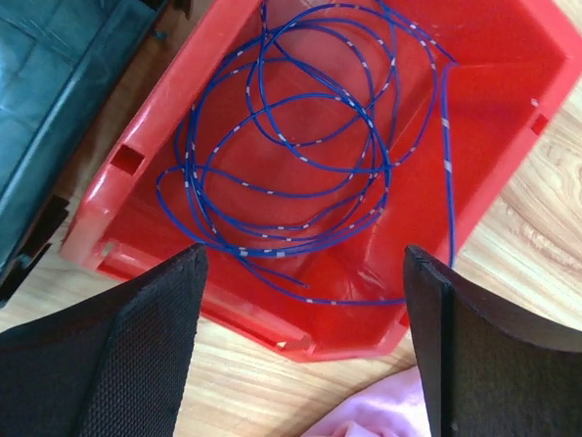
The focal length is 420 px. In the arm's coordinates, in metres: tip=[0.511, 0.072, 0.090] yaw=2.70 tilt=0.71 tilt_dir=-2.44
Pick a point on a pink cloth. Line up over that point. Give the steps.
Pink cloth: pixel (380, 412)
Where the gripper would land: (266, 208)
Offset right in the picture ~ 0.062 m
Offset up in the picture ~ -0.128 m
Picture right, in the arm's axes = (cos(yaw), sin(yaw)) = (cos(2.70), sin(2.70)) = (-0.904, 0.427)
Picture up, in the arm's axes = (-sin(yaw), cos(yaw)) = (-0.427, -0.904)
Move = offset right * picture right + offset up * picture up = 0.062 * (-0.904, 0.427) + (-0.128) * (-0.427, -0.904) = (-0.001, 0.142) m
Goal = tip + move = (0.511, 0.072) + (-0.001, 0.142) = (0.510, 0.214) m
Length of the move = sqrt((-0.001)**2 + 0.142**2) = 0.142 m
Lined up already (within 0.02 m)? 0.142 >= 0.02, so no
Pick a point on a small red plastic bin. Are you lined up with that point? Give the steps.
Small red plastic bin: pixel (483, 8)
Where the gripper would land: (266, 208)
Offset right in the picture ~ 0.074 m
Offset up in the picture ~ 0.088 m
Picture right, in the arm's axes = (cos(yaw), sin(yaw)) = (cos(2.70), sin(2.70)) = (-0.904, 0.427)
Picture up, in the arm's axes = (-sin(yaw), cos(yaw)) = (-0.427, -0.904)
Move = offset right * picture right + offset up * picture up = 0.074 * (-0.904, 0.427) + 0.088 * (-0.427, -0.904) = (-0.104, -0.048) m
Goal = tip + move = (0.511, 0.072) + (-0.104, -0.048) = (0.407, 0.024) m
Length of the move = sqrt((-0.104)**2 + (-0.048)**2) = 0.115 m
Lined up (within 0.02 m)? 0.115 >= 0.02, so no
